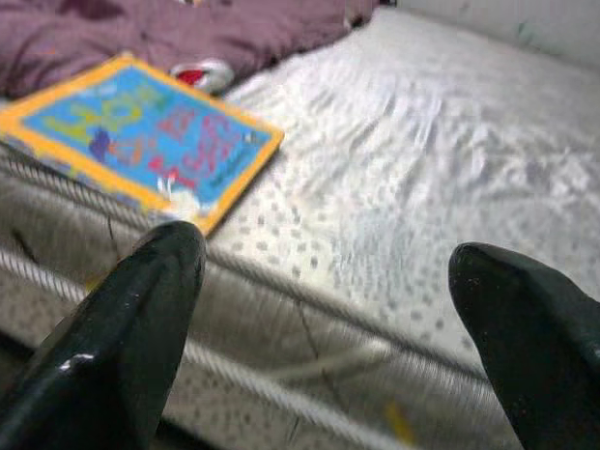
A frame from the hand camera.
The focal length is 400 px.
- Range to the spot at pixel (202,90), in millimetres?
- 430 mm
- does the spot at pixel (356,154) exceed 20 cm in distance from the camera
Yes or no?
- yes
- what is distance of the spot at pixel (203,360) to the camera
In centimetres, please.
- 27.1 cm
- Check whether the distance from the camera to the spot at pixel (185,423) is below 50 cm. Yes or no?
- yes
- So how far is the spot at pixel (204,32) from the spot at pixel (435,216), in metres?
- 0.417 m
